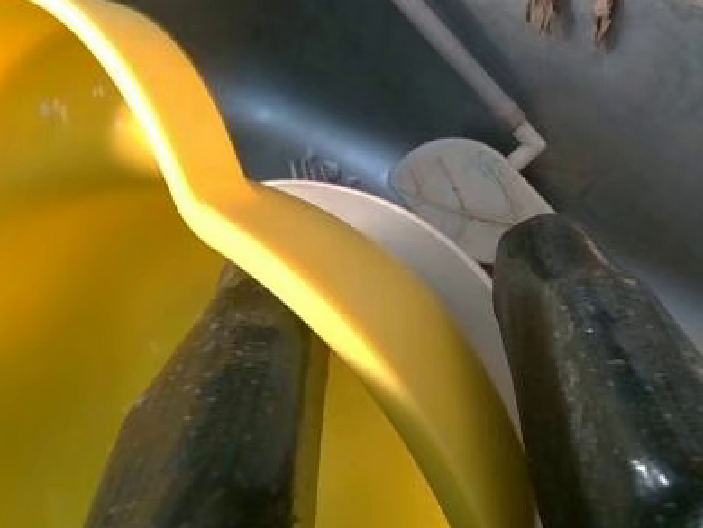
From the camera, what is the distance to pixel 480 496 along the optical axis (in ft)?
0.22

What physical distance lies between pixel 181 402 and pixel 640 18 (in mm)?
272

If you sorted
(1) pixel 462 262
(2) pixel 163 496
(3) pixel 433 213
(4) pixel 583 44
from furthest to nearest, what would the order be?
(3) pixel 433 213 → (4) pixel 583 44 → (1) pixel 462 262 → (2) pixel 163 496

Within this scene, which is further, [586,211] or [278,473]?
[586,211]

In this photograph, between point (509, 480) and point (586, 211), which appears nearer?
point (509, 480)

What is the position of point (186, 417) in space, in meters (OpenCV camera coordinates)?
(-0.014, 0.013, 0.063)

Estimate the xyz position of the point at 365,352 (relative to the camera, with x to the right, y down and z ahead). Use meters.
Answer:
(0.001, 0.008, 0.066)

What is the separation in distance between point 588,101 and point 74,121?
9.91 inches

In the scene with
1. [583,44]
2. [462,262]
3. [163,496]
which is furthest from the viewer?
[583,44]

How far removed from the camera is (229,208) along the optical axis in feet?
0.22

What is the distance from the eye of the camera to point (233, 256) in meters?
0.07

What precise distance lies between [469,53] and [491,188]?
0.203 ft

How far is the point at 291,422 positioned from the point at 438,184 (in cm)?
27.8

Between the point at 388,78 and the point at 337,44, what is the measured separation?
0.098ft

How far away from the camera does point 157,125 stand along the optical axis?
6.8cm

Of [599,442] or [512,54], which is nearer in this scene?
[599,442]

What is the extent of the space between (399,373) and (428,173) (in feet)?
0.90

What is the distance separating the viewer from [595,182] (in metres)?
0.32

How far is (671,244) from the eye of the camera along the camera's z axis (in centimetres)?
32.2

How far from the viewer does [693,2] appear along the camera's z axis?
0.872 ft

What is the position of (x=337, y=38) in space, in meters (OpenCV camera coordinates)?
(-0.006, -0.109, 0.342)

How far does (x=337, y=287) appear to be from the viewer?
0.229 ft

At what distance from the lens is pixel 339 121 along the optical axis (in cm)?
36.8
